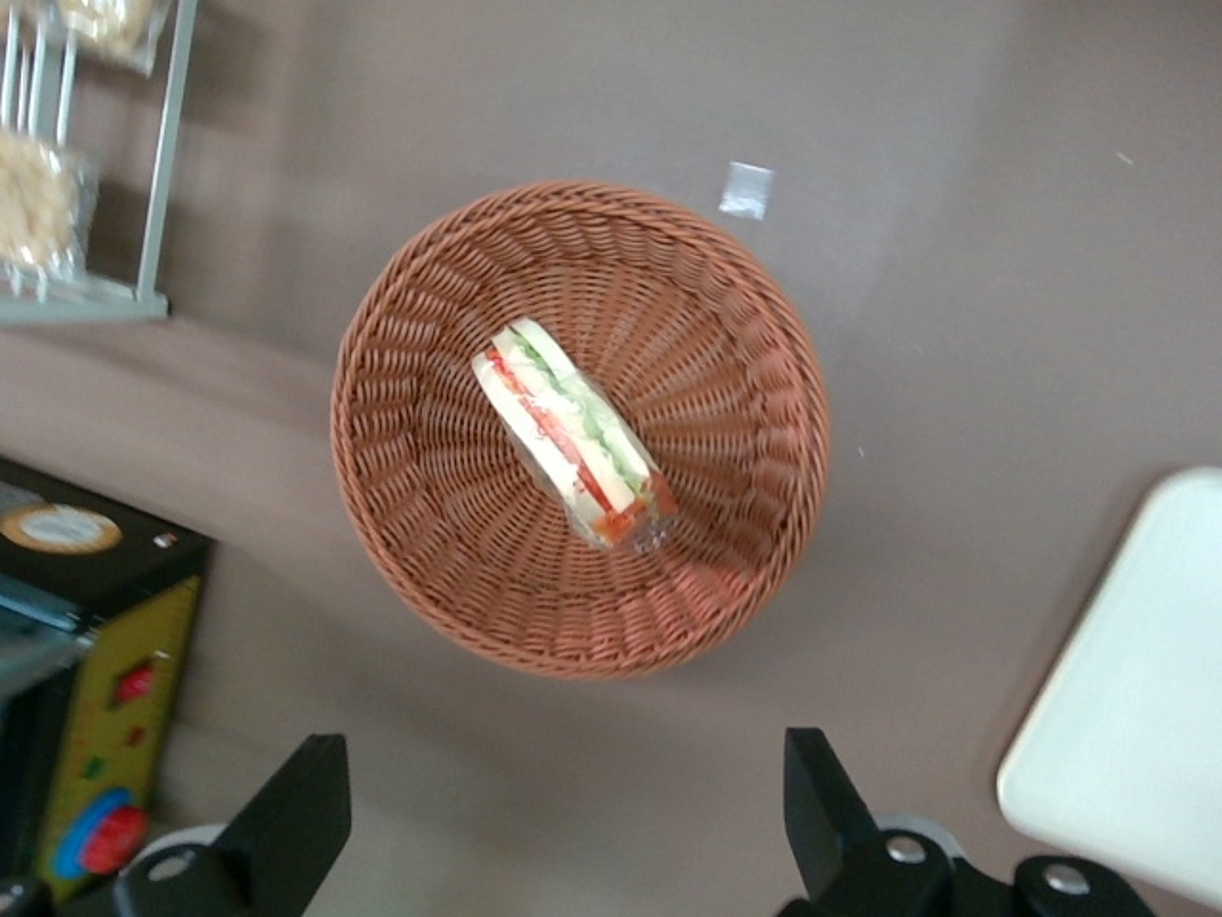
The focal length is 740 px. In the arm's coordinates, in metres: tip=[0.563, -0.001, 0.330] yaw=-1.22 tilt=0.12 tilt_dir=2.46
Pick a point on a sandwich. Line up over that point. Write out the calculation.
Sandwich: pixel (613, 491)
Going straight down, the gripper lands at: (633, 478)
Offset right in the picture: about -0.009 m
Offset up in the picture: about -0.006 m
Picture right, in the arm's axes = (cos(yaw), sin(yaw)) = (cos(-1.22), sin(-1.22)) = (0.344, -0.939)
Picture up, in the arm's axes = (-sin(yaw), cos(yaw)) = (0.939, 0.344)
Move = offset right * picture right + offset up * picture up = -0.009 * (0.344, -0.939) + (-0.006) * (0.939, 0.344) = (-0.009, 0.006) m
Goal = tip + move = (0.563, -0.001) + (-0.009, 0.006) = (0.554, 0.005) m
Distance to move = sqrt((-0.009)^2 + 0.006^2) = 0.011 m
Already lined up (within 0.02 m)? 0.011 < 0.02, so yes
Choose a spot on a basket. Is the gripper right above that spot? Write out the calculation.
Basket: pixel (652, 297)
Going straight down, the gripper lands at: (633, 478)
Offset right in the picture: about 0.004 m
Offset up in the picture: about 0.088 m
Picture right, in the arm's axes = (cos(yaw), sin(yaw)) = (cos(-1.22), sin(-1.22)) = (0.344, -0.939)
Picture up, in the arm's axes = (-sin(yaw), cos(yaw)) = (0.939, 0.344)
Move = offset right * picture right + offset up * picture up = 0.004 * (0.344, -0.939) + 0.088 * (0.939, 0.344) = (0.084, 0.027) m
Goal = tip + move = (0.563, -0.001) + (0.084, 0.027) = (0.647, 0.026) m
Distance to move = sqrt(0.084^2 + 0.027^2) = 0.088 m
Lined up (within 0.02 m)? 0.088 >= 0.02, so no
